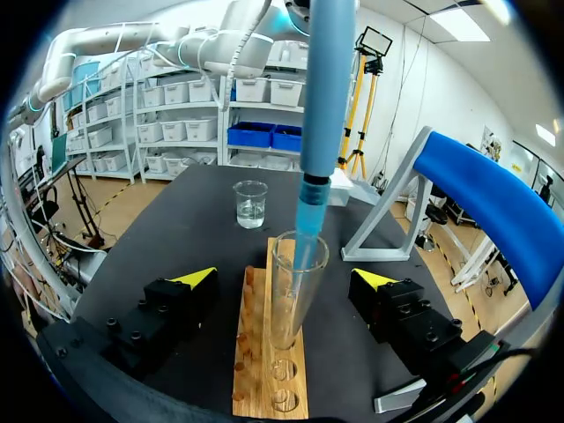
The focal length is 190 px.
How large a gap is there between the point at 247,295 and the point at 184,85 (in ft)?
6.64

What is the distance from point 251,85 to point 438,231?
2.72 meters

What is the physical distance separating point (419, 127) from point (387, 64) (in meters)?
1.01

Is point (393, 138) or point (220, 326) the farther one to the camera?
point (393, 138)

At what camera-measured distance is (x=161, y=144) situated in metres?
1.65

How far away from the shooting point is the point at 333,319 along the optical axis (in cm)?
22.8

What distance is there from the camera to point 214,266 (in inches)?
11.32

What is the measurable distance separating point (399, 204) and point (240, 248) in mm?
2585

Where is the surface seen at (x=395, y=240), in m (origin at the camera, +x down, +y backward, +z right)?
(0.085, -0.402, 0.273)

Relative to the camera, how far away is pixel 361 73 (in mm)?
1195

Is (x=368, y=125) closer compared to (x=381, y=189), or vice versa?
(x=368, y=125)

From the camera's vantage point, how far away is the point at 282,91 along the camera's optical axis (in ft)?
4.47

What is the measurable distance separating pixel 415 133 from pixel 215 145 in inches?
103.74

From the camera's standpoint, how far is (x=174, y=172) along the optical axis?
1.85 meters

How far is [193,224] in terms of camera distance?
0.37 m

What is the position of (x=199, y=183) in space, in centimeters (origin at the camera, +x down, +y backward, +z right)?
(-6.7, -51.9, -26.1)

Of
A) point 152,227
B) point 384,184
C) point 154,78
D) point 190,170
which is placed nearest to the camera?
point 152,227

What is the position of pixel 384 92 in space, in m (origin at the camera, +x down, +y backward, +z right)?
(-1.446, -1.790, 1.256)

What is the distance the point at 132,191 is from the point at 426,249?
3.45 metres

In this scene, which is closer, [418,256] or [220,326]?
[220,326]

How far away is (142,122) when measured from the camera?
179.3cm

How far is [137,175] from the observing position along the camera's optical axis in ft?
6.76

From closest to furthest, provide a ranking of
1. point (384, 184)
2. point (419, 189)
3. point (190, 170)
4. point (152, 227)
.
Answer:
point (419, 189), point (152, 227), point (190, 170), point (384, 184)
